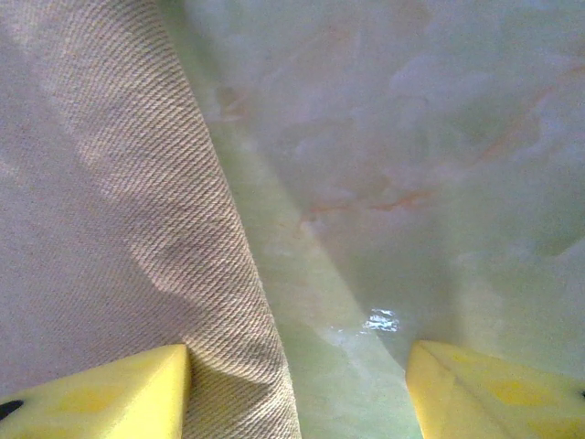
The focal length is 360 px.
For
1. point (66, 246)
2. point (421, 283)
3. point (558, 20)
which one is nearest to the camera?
point (558, 20)

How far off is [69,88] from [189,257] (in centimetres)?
5.5

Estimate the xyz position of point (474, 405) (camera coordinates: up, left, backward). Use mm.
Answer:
(-34, -33, -64)

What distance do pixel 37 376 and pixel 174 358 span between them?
0.082 meters

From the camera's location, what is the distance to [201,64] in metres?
0.098

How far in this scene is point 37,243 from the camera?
11.8cm

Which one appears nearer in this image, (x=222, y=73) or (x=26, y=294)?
(x=222, y=73)

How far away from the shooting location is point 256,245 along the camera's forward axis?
10.4cm

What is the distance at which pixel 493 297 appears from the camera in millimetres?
80

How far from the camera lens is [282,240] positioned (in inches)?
3.93

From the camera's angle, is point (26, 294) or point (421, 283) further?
point (26, 294)

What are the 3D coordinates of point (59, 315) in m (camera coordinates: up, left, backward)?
(-0.032, 0.079, -0.119)

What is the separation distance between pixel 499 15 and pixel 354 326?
0.256ft

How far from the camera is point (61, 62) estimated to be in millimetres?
92

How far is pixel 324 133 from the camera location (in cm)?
8.8

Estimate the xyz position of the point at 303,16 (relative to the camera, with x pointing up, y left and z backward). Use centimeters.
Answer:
(4.8, -0.2, -8.4)

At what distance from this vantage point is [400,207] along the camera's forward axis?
3.31 inches

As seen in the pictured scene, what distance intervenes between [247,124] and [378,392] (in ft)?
0.269

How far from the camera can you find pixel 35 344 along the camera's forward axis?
0.411 ft

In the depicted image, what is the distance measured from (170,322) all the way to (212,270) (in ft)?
0.069

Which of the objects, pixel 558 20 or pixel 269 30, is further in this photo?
pixel 269 30

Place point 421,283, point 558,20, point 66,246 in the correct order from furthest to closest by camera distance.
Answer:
point 66,246
point 421,283
point 558,20

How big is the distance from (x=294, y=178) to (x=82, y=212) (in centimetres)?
6.4
